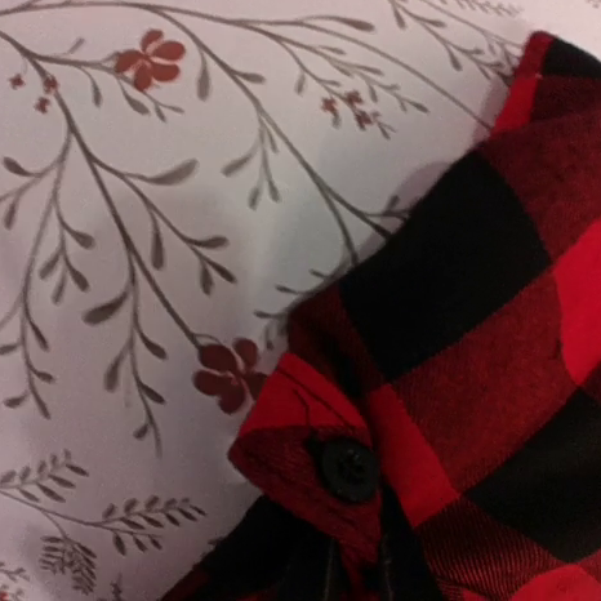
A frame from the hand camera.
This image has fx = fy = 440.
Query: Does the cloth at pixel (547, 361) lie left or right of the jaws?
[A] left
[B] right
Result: [B]
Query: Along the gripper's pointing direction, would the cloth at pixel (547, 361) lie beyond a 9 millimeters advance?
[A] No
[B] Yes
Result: [B]
